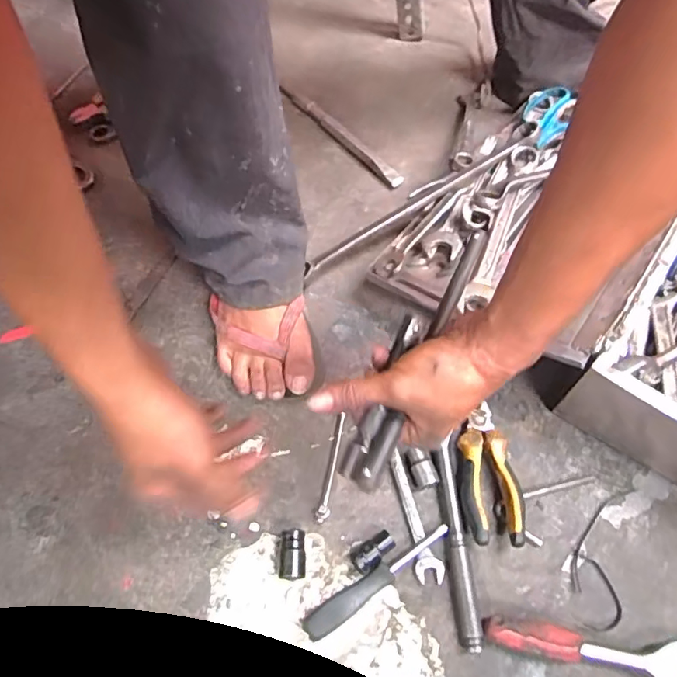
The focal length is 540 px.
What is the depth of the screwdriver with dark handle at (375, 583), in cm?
48.0
